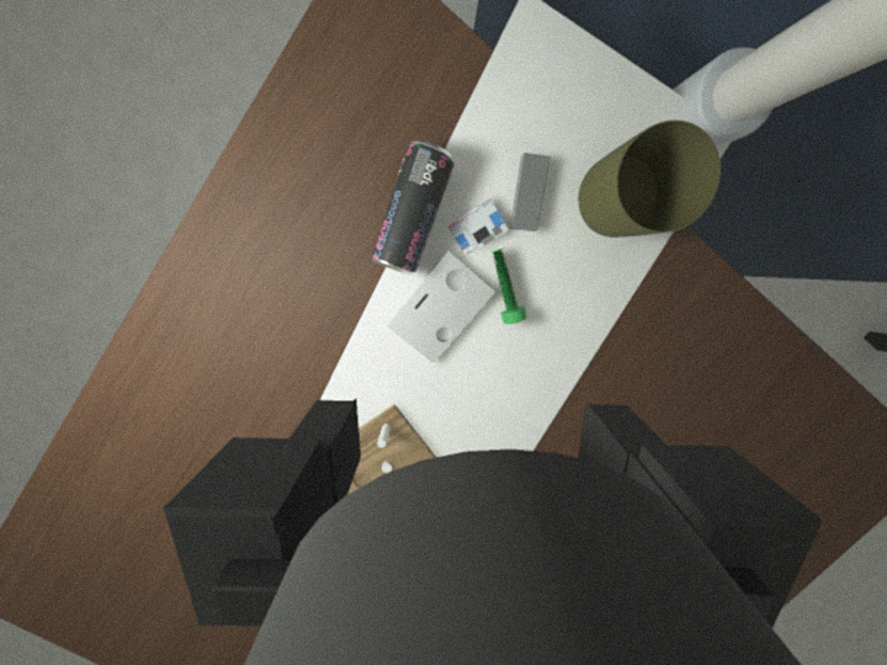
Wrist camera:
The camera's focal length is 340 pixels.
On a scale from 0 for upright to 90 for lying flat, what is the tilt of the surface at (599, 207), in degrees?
1 degree
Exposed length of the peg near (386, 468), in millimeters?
6 mm
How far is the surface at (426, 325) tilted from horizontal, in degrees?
0 degrees
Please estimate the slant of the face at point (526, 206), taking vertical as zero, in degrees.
90 degrees
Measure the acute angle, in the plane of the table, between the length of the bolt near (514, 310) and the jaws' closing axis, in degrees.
72 degrees
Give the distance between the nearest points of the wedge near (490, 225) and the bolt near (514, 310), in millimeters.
11 mm
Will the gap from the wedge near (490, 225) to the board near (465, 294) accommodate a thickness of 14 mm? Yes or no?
No
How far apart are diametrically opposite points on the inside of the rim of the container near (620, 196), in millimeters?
96 mm
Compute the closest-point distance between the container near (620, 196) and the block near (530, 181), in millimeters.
45 mm
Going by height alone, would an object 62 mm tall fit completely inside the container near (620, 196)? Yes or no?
Yes
